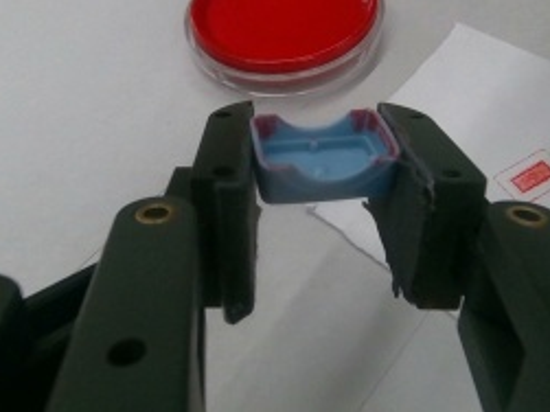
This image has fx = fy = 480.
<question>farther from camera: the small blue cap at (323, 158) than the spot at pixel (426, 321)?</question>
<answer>No.</answer>
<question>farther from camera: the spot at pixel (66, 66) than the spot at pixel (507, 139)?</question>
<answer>Yes.</answer>
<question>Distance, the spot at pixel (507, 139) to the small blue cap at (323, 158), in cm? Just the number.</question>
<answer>10.9</answer>
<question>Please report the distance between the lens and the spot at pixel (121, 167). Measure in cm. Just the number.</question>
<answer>17.3</answer>
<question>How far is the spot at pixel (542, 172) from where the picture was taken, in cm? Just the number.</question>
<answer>15.2</answer>
